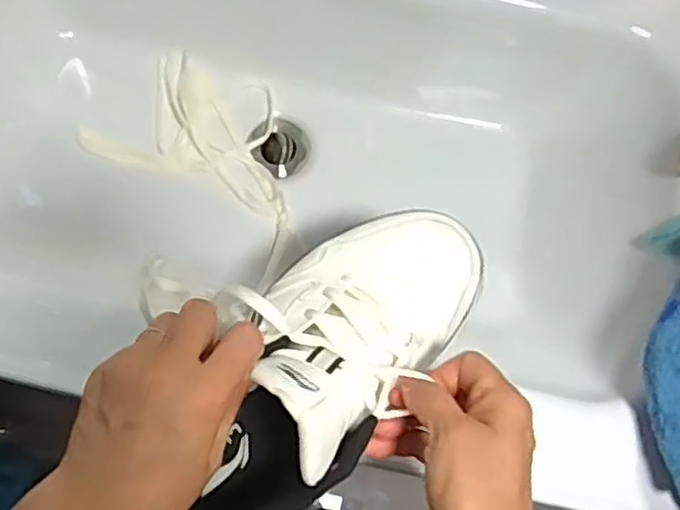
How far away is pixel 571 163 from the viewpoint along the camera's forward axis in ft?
2.101

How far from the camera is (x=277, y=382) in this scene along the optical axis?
1.155 ft

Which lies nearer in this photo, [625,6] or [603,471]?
[603,471]

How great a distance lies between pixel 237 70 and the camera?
0.673 meters

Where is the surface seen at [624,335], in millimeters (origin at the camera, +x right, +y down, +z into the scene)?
(216, 61, 577)

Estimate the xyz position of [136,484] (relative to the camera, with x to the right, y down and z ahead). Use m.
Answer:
(-0.092, 0.102, 0.309)

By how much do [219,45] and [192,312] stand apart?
0.399 m

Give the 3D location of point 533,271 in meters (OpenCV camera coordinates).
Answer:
(0.164, 0.013, 0.639)

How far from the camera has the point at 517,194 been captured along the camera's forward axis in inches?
25.91

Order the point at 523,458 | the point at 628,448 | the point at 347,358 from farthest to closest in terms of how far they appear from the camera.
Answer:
the point at 628,448, the point at 347,358, the point at 523,458

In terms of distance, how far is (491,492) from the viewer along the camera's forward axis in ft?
1.121

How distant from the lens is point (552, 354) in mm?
594

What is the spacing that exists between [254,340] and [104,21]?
1.440 ft

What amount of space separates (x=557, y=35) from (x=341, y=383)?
0.403 meters

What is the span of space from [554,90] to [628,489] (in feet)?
1.090

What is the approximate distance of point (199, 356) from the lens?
33.8 cm

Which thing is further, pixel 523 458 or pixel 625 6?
pixel 625 6

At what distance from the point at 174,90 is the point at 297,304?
0.326 metres

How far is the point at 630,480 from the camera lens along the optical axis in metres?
0.508

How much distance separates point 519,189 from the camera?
658 mm

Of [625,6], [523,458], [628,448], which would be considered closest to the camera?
[523,458]

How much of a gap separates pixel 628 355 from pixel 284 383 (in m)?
0.321
